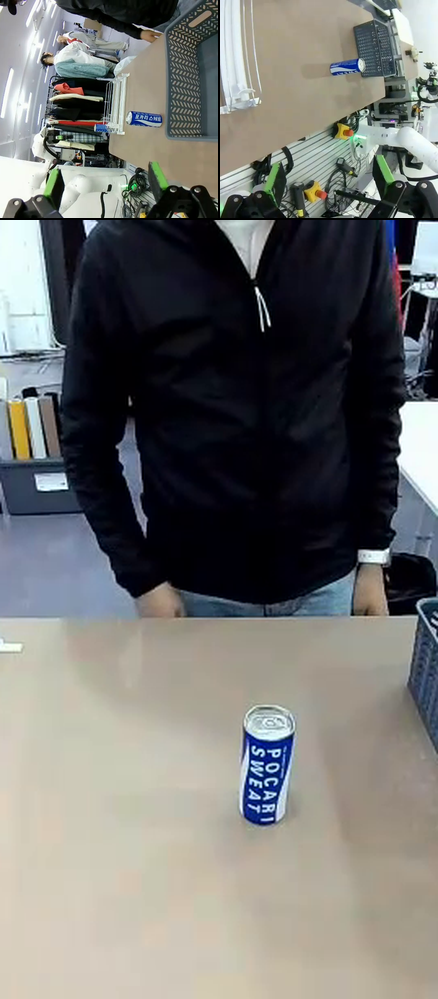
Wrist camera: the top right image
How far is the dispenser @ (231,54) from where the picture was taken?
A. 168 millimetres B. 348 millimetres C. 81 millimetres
B
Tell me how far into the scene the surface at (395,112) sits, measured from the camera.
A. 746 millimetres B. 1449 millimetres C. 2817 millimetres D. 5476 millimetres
C
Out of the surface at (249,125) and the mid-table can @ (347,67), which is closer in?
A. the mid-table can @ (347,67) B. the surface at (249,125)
B
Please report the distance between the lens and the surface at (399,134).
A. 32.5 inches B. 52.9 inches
A
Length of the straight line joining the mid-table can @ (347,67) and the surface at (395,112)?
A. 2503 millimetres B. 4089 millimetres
A
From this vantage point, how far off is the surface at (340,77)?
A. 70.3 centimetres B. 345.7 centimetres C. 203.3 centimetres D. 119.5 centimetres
A
